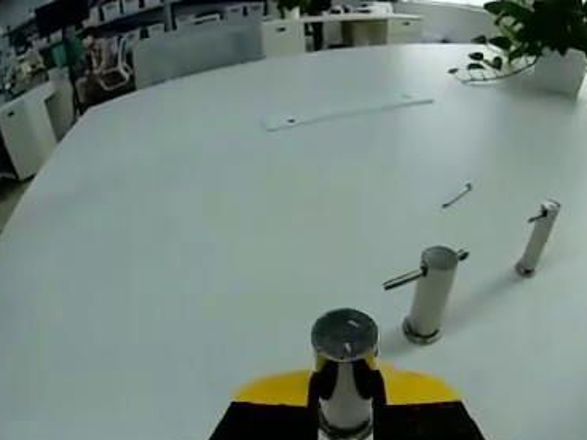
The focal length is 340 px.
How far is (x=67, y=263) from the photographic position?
29.1cm

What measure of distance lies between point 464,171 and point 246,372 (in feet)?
0.987

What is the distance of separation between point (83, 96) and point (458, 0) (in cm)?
412.4

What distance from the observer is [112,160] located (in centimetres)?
47.9

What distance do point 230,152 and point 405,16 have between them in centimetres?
303.4

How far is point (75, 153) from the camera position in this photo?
0.548 meters

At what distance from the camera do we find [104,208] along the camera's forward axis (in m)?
0.366

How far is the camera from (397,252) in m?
0.252

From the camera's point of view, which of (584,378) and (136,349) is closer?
(584,378)

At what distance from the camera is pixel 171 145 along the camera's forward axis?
48.1 cm

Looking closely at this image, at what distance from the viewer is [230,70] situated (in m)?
0.886

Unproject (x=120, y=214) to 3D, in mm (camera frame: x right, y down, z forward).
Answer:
(-197, -7, 348)

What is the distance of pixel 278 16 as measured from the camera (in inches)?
118.48

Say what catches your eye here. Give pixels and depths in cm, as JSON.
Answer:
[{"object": "held metal pin", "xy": [346, 370], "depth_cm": 9.1}]

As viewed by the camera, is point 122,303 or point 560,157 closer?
point 122,303

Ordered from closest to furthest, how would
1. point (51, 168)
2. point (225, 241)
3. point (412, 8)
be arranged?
point (225, 241) → point (51, 168) → point (412, 8)

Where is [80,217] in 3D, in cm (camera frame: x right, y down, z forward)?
(-26.4, -0.4, 35.7)

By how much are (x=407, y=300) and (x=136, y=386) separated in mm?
192
